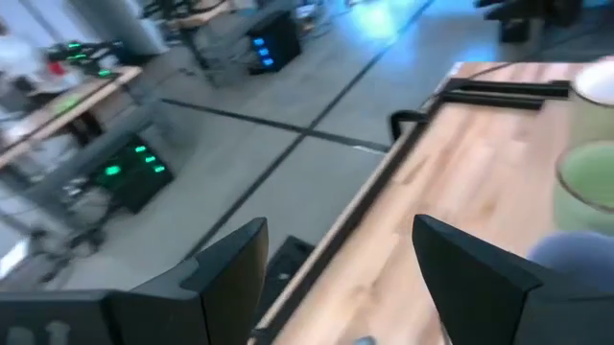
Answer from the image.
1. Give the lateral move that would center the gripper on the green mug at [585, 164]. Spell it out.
two hundred sixty-four millimetres right
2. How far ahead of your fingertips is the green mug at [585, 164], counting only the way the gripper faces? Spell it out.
one hundred ninety-seven millimetres
